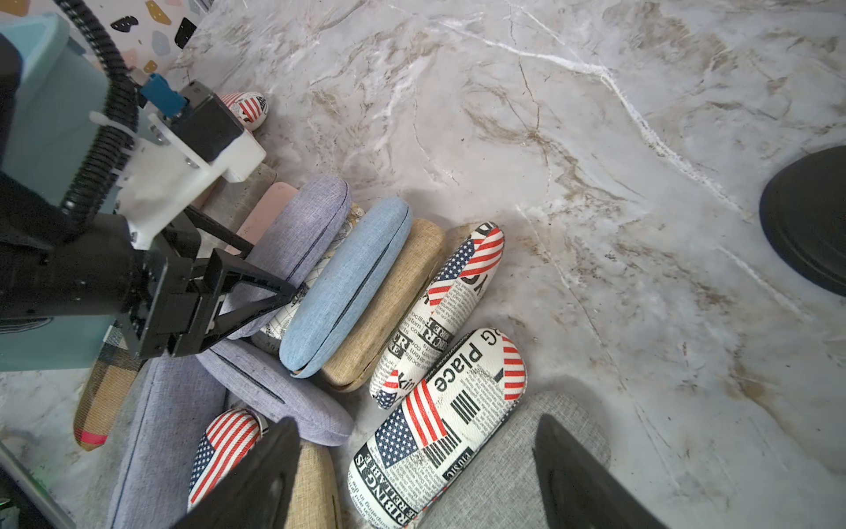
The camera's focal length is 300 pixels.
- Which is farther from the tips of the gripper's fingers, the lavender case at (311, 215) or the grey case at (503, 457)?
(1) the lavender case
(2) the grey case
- (1)
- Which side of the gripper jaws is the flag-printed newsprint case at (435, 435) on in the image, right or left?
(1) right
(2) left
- (1)
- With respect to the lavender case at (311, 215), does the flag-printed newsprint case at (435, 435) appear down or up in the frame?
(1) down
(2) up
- (1)
